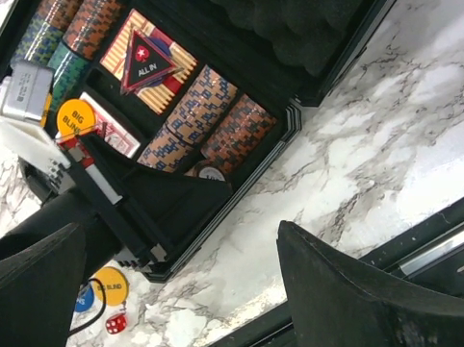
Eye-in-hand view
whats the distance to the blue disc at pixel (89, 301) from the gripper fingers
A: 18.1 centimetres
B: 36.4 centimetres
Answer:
B
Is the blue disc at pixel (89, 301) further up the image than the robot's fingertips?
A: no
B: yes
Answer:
A
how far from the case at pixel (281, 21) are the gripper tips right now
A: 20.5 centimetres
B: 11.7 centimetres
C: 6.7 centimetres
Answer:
A
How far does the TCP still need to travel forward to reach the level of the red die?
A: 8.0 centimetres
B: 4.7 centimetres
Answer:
A
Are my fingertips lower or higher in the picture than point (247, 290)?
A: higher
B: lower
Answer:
A
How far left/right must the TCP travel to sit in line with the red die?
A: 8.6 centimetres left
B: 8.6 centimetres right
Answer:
A
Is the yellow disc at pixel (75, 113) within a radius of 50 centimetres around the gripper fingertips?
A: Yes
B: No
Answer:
A
